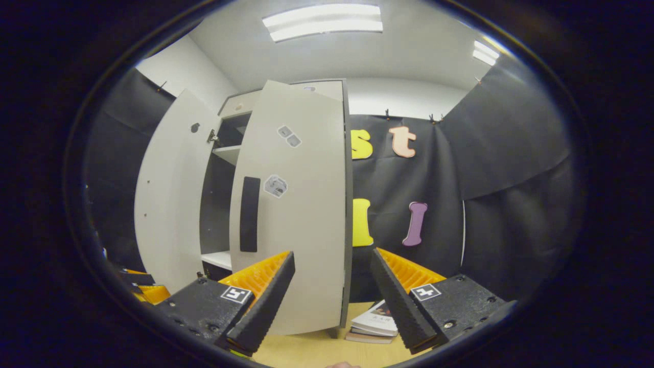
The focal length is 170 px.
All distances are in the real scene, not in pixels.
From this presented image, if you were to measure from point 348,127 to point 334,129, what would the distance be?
4.6cm

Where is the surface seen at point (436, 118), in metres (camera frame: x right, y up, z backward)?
(0.936, 0.676, -1.063)

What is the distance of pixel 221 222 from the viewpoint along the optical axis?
58.5 centimetres

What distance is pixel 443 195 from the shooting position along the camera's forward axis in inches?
32.50

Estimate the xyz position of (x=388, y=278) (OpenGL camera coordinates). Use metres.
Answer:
(0.044, -0.074, -0.095)

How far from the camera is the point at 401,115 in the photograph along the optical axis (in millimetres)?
1120

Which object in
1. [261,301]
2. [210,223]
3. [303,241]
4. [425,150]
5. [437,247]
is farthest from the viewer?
[425,150]

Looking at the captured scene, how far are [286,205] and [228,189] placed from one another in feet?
1.45

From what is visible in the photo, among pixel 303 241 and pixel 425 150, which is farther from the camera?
pixel 425 150

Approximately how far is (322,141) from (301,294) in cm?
46.9

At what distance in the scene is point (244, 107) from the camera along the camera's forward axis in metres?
0.51

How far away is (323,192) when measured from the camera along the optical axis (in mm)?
403

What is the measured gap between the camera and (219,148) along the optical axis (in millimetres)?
504

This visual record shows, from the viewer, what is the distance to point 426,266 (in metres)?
0.73

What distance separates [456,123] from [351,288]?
140.1 centimetres

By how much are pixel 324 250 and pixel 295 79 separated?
2.25m

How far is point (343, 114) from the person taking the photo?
1.527 feet

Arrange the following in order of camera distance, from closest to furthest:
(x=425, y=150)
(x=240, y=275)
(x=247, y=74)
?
(x=240, y=275) < (x=425, y=150) < (x=247, y=74)

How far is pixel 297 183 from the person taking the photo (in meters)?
0.39

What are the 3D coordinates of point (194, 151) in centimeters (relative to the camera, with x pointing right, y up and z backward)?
(-44.6, 14.1, -40.0)

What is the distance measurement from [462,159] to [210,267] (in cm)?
148.8

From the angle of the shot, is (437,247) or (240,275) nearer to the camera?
(240,275)

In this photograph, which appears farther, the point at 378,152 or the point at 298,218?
the point at 378,152
